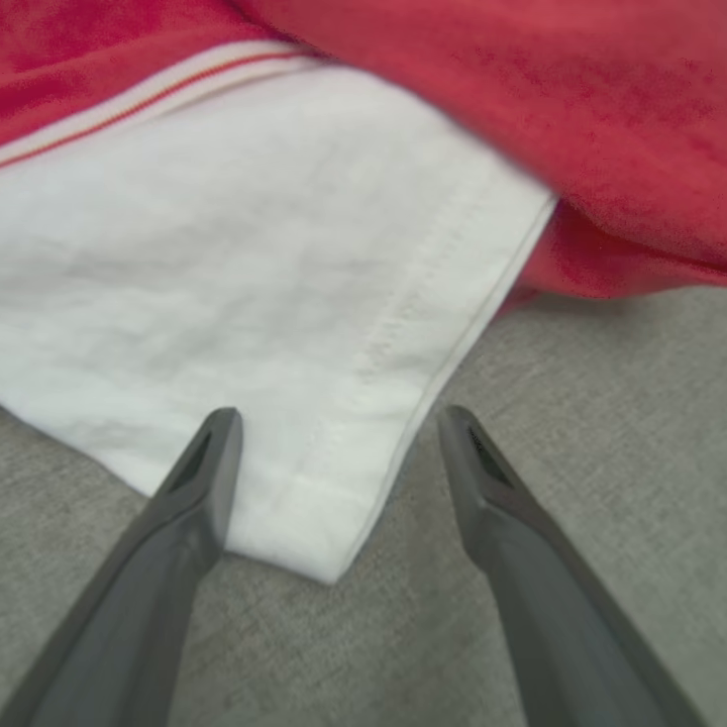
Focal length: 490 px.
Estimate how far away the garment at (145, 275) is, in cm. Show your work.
Actual span: about 9.3 cm
Edges: (51, 437), (260, 80)
Span in the image = sqrt((260 - 51)^2 + (437 - 80)^2) = 414 px
Depth = focal length * actual span / span in the image = 490 * 9.3 / 414 = 11.0 cm
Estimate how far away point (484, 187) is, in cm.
11.0
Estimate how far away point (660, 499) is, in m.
0.130
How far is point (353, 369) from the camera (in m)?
0.116
